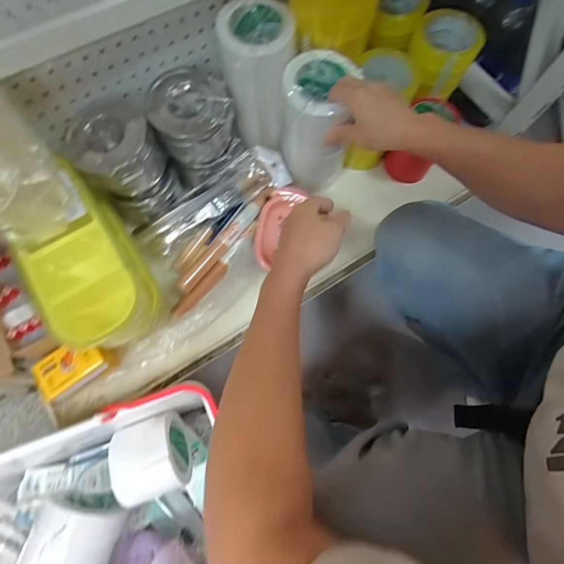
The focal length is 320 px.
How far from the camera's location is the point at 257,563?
163mm

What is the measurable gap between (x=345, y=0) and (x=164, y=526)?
786 millimetres

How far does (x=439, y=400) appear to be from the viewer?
2.108 ft

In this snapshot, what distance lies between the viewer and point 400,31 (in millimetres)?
502

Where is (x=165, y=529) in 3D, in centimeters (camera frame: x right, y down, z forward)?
(-19.0, 40.2, 52.6)

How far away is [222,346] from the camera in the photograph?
0.56m

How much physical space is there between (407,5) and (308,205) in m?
0.51

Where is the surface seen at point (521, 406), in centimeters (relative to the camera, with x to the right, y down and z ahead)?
(27.7, 14.4, 37.5)

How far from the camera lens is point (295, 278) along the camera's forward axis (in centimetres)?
29.0

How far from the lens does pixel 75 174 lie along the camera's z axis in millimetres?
460

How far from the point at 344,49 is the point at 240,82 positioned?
0.17 metres

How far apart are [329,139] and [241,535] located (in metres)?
0.49

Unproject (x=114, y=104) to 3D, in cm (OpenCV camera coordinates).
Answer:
(-26.9, -28.7, 52.1)

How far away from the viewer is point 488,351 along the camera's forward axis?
43.5 cm

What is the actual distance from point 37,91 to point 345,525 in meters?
0.61

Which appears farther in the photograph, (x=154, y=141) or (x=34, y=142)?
(x=154, y=141)

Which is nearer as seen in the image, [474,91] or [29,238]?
[29,238]

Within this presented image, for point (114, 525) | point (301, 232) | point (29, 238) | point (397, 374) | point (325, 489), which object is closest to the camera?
point (325, 489)

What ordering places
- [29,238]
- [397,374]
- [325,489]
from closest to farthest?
1. [325,489]
2. [29,238]
3. [397,374]

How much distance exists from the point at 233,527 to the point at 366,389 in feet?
1.58

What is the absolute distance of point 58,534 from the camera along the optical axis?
0.43m

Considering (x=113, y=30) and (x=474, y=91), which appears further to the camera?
(x=474, y=91)

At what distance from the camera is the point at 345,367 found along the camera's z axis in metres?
0.68
